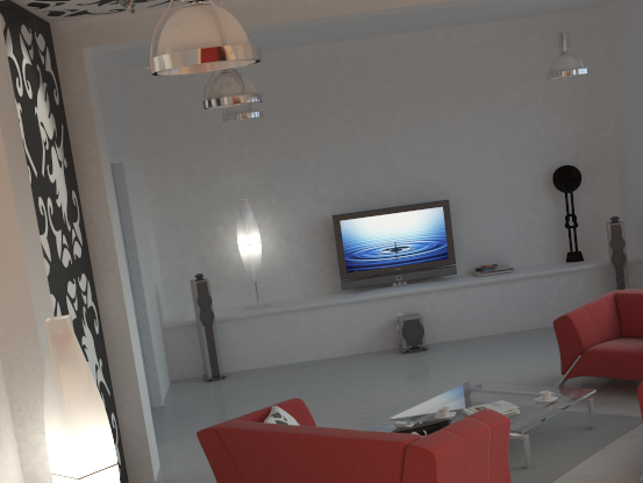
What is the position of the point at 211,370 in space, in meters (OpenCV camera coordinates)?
(-1.21, 1.42, 11.26)

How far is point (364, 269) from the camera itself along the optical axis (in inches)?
471

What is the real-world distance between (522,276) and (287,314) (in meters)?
2.69

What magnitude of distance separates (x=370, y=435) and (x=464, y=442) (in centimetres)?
53

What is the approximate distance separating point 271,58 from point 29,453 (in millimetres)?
7629

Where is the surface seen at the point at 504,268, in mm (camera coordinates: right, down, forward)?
(2124, 313, 11981)

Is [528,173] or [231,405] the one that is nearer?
[231,405]

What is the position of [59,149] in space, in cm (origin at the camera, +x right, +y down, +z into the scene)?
(-181, -63, 723)

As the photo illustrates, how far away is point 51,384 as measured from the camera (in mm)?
4710

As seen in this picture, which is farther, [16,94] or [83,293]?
[83,293]

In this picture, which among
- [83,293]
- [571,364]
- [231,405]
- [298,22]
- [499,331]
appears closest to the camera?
[83,293]

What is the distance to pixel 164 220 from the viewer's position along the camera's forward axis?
39.5ft

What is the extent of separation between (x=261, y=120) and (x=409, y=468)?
6988mm

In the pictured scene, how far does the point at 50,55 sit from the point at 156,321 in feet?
13.8

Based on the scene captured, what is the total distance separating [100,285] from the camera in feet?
25.5

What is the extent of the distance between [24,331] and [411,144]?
25.3ft

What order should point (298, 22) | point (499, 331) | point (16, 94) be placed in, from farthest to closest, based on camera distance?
point (499, 331) > point (298, 22) > point (16, 94)

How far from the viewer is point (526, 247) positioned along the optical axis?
12283 millimetres

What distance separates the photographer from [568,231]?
1229 centimetres

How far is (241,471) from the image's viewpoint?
6.45 meters

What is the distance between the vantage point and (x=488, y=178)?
12187 millimetres

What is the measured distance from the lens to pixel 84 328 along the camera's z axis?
711 cm

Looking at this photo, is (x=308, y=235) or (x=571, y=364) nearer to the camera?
(x=571, y=364)
